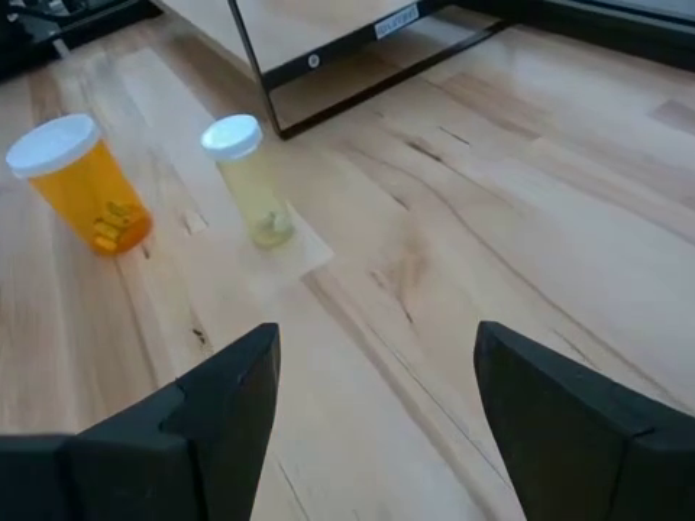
How far the fingers are from the orange bottle seen at (84, 181)?
[A] 19 cm
[B] 11 cm
[A]
How far are the fingers' ends from the pale yellow bottle seen at (251, 181)?
[A] 26 cm
[B] 13 cm
[B]
